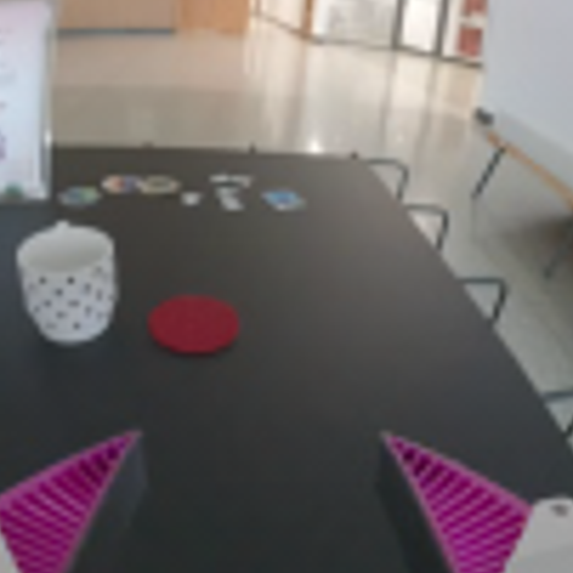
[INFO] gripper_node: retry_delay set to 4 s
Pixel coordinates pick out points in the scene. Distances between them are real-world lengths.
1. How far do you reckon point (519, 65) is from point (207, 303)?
Straight line: 323.0 centimeters.
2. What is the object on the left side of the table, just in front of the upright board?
A white mug with dark spots
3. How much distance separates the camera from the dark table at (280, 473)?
34.8 centimeters.
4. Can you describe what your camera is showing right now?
My magenta gripper fingers are over a dark table holding a spotted white mug, a red disc and some small flat items, with a shiny floor and a whiteboard beyond.
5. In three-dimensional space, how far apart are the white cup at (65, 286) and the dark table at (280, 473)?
Roughly 23.3 centimeters in a straight line.
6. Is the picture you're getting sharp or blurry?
The picture is blurry, with soft edges and little fine detail.
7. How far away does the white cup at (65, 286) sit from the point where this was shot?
39.3 centimeters or so.
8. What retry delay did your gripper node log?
The gripper node logged a retry delay of 4 s.
